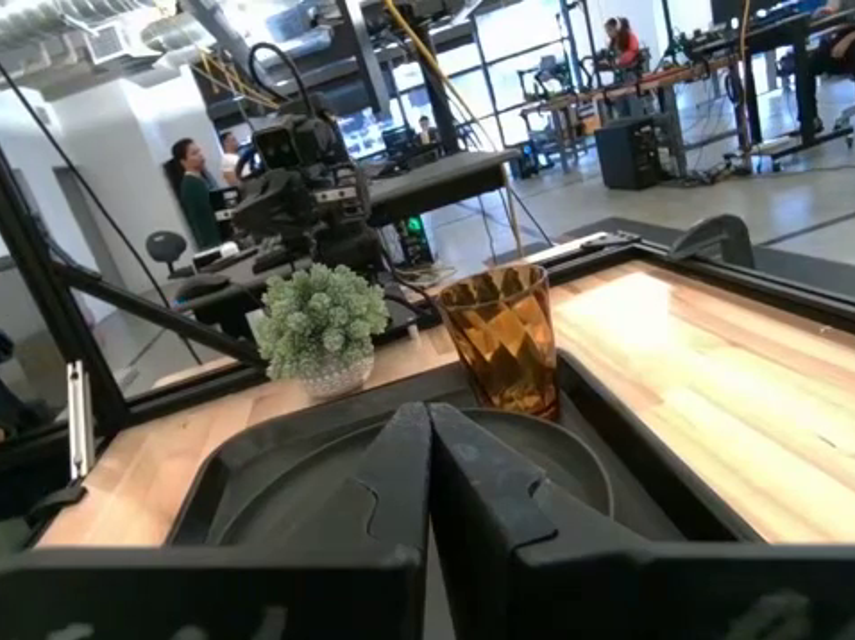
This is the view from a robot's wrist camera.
Q: Relative to my gripper, is the cup near (494, 306) on the left or the right?
A: right
